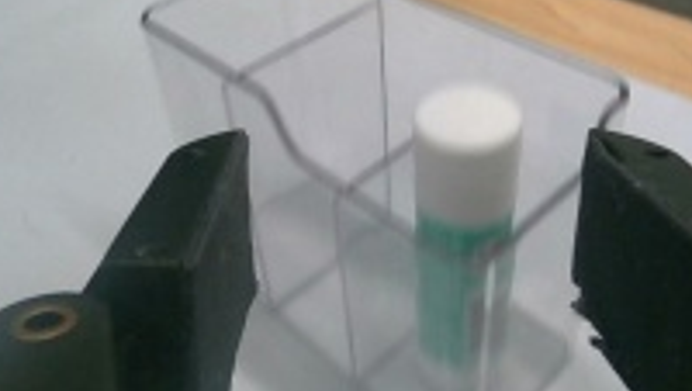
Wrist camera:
The surface at (454, 53) has a depth from the camera of 21 cm.
The surface at (140, 50) has a depth from the camera of 40 cm.
The surface at (413, 67) has a depth from the camera of 23 cm.
The surface at (91, 122) has a depth from the camera of 35 cm.
The surface at (555, 316) has a depth from the camera of 21 cm.
The surface at (524, 202) has a depth from the camera of 19 cm.
The actual distance between the surface at (91, 122) and the surface at (140, 50) is close to 6 cm.
The depth of the surface at (15, 275) is 29 cm.
